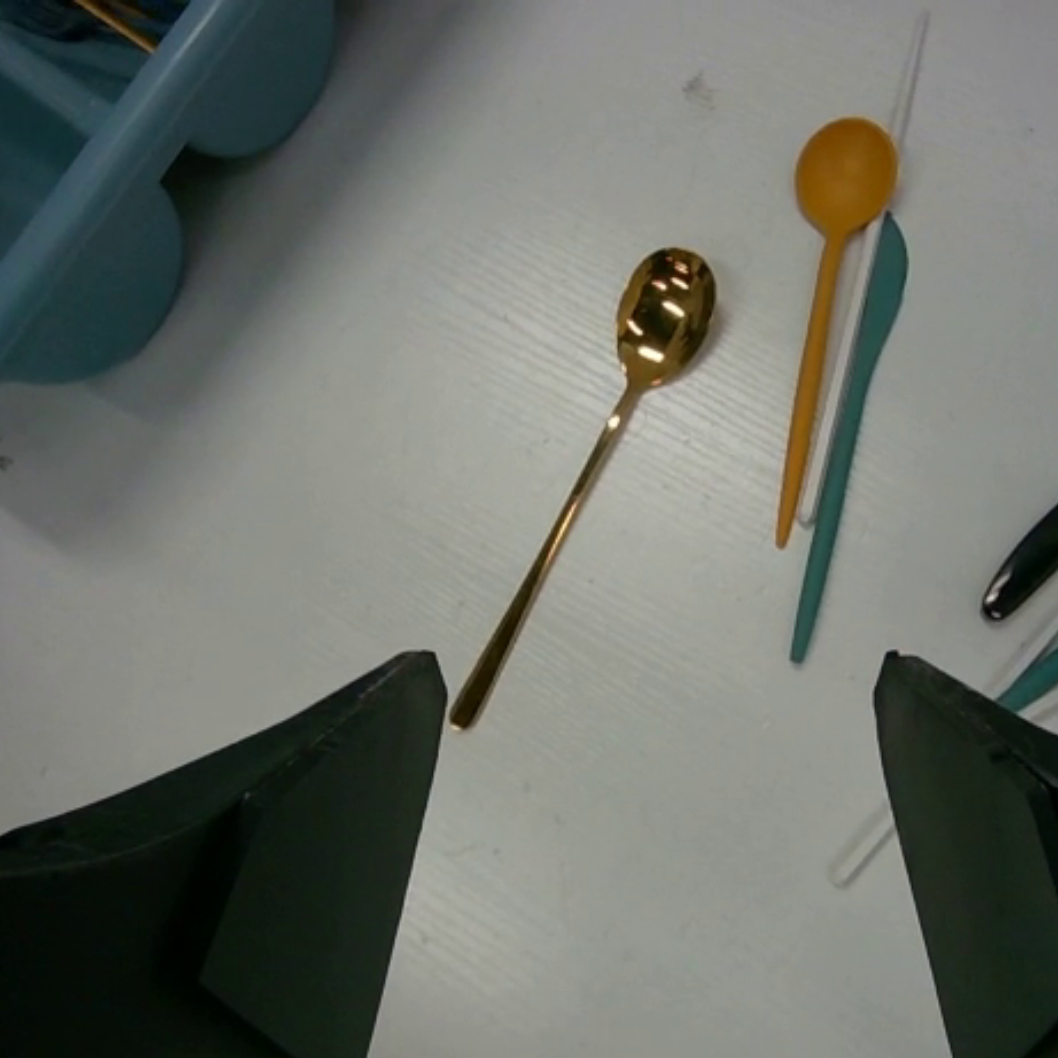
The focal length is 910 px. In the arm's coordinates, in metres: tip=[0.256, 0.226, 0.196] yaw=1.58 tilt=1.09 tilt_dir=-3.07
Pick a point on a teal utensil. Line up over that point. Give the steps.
Teal utensil: at (887, 274)
Going straight down, the gripper lands at: (732, 719)
Gap right in the picture ~ 0.067 m
Gap up in the picture ~ 0.174 m
Picture right, in the arm's axes = (cos(yaw), sin(yaw)) = (cos(1.58), sin(1.58)) = (-0.009, 1.000)
Picture up, in the arm's axes = (-sin(yaw), cos(yaw)) = (-1.000, -0.009)
Move = gap right * picture right + gap up * picture up = 0.067 * (-0.009, 1.000) + 0.174 * (-1.000, -0.009) = (-0.175, 0.065) m
Goal = tip + move = (0.256, 0.226) + (-0.175, 0.065) = (0.081, 0.291) m
Length of the move = sqrt((-0.175)**2 + 0.065**2) = 0.187 m
Lined up before the move (within 0.02 m)? 0.187 >= 0.02, so no
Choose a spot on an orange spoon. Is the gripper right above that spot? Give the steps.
Orange spoon: at (848, 161)
Going straight down, the gripper lands at: (732, 719)
Gap right in the picture ~ 0.053 m
Gap up in the picture ~ 0.218 m
Picture right, in the arm's axes = (cos(yaw), sin(yaw)) = (cos(1.58), sin(1.58)) = (-0.009, 1.000)
Picture up, in the arm's axes = (-sin(yaw), cos(yaw)) = (-1.000, -0.009)
Move = gap right * picture right + gap up * picture up = 0.053 * (-0.009, 1.000) + 0.218 * (-1.000, -0.009) = (-0.218, 0.051) m
Goal = tip + move = (0.256, 0.226) + (-0.218, 0.051) = (0.038, 0.277) m
Length of the move = sqrt((-0.218)**2 + 0.051**2) = 0.224 m
Lined up (within 0.02 m)? 0.224 >= 0.02, so no
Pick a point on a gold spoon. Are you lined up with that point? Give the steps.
Gold spoon: at (668, 299)
Going straight down, the gripper lands at: (732, 719)
Gap right in the picture ~ -0.019 m
Gap up in the picture ~ 0.159 m
Picture right, in the arm's axes = (cos(yaw), sin(yaw)) = (cos(1.58), sin(1.58)) = (-0.009, 1.000)
Picture up, in the arm's axes = (-sin(yaw), cos(yaw)) = (-1.000, -0.009)
Move = gap right * picture right + gap up * picture up = -0.019 * (-0.009, 1.000) + 0.159 * (-1.000, -0.009) = (-0.159, -0.020) m
Goal = tip + move = (0.256, 0.226) + (-0.159, -0.020) = (0.097, 0.206) m
Length of the move = sqrt((-0.159)**2 + (-0.020)**2) = 0.160 m
Lined up (within 0.02 m)? 0.160 >= 0.02, so no
